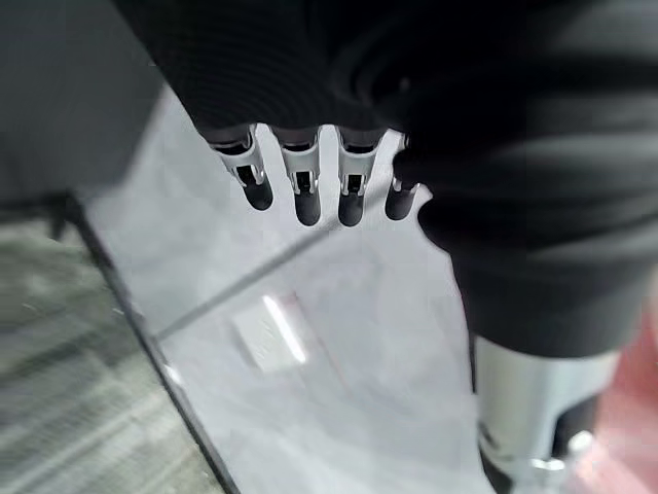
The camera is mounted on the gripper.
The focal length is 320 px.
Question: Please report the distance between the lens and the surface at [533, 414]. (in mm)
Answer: ~82 mm

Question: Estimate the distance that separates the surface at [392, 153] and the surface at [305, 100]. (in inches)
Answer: ~8.4 in

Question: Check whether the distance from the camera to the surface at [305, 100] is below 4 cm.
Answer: no

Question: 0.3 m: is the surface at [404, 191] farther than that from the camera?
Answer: no

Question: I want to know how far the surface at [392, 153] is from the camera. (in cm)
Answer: ~27.1 cm

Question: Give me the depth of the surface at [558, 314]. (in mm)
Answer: ~63 mm

